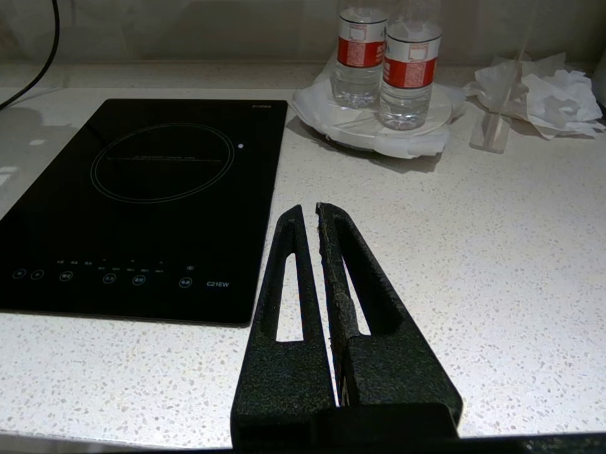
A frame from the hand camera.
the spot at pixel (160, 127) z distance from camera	24 inches
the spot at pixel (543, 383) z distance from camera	13 inches
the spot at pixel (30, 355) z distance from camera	13 inches
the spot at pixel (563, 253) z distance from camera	17 inches
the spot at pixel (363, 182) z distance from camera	20 inches
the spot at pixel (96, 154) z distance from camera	22 inches
